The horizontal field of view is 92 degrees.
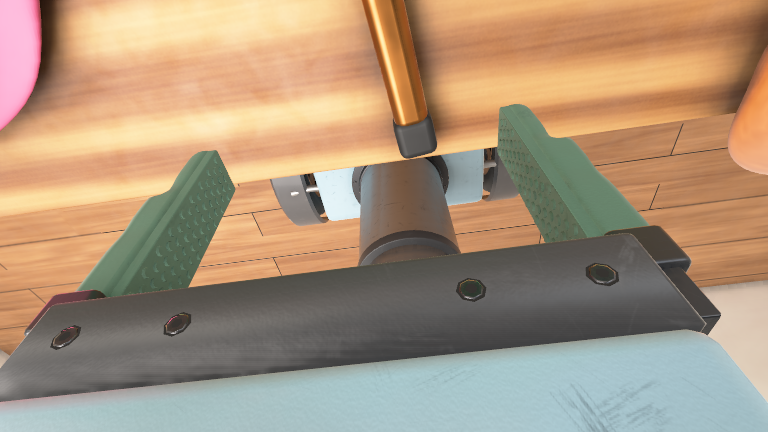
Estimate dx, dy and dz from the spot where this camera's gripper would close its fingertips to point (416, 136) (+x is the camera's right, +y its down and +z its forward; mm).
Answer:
(33, -29, 110)

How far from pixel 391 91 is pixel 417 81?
1.8 centimetres

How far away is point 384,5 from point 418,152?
96mm

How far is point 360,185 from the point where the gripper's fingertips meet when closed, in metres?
0.588

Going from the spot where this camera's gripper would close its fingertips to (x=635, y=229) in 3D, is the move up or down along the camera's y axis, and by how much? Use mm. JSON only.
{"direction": "down", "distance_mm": 29}

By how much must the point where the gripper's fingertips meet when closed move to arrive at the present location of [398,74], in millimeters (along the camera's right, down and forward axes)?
(19, -63, 83)

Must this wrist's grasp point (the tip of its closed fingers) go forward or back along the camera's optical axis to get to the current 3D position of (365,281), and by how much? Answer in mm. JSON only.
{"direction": "back", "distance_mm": 85}

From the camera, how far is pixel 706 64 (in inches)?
10.22

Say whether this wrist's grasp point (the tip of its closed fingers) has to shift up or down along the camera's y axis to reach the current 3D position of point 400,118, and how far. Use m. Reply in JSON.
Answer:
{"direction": "up", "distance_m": 0.040}

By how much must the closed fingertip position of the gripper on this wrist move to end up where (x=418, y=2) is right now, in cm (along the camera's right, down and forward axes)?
(3.2, -10.6, 8.0)

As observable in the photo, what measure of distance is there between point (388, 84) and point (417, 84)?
1.9 cm

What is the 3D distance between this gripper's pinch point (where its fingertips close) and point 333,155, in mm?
151

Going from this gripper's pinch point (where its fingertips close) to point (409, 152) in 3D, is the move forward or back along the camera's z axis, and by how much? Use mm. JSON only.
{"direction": "forward", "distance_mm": 117}

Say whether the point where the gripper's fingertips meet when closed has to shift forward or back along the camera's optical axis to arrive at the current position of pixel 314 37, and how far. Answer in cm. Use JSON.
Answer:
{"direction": "forward", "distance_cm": 9.1}

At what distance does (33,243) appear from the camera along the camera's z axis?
132.0cm

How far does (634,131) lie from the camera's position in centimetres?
111.3

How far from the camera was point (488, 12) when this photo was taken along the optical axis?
235mm

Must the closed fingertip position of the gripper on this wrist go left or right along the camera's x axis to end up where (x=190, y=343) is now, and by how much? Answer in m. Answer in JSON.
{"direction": "left", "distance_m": 0.021}

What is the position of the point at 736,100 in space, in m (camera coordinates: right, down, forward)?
(0.264, -0.086, 0.277)

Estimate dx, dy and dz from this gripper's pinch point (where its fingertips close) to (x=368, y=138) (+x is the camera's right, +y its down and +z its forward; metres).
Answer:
(-0.002, -0.034, 0.137)
